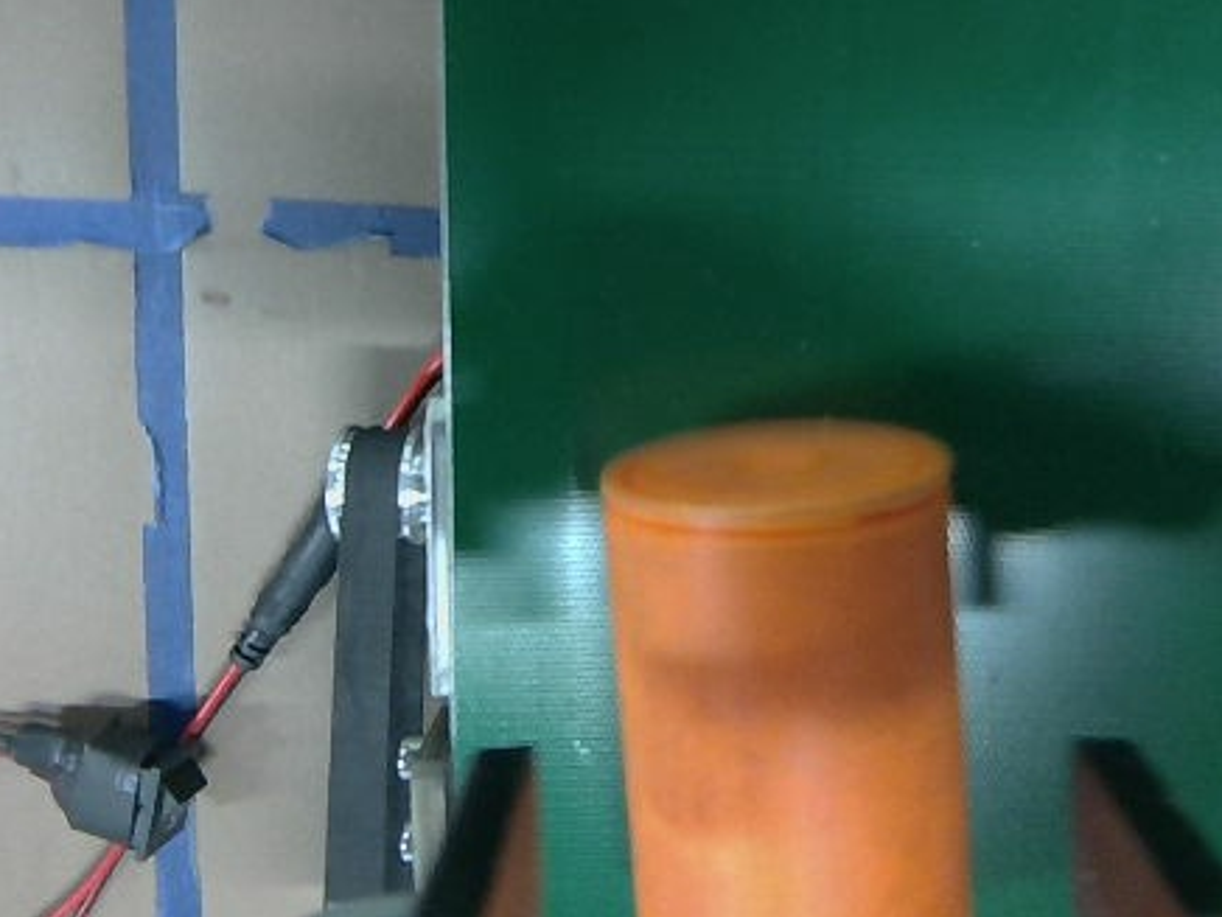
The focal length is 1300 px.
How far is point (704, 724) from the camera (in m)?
0.156
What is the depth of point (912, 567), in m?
0.156
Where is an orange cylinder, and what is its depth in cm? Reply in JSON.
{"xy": [780, 576], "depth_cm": 15.1}
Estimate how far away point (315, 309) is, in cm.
26.1
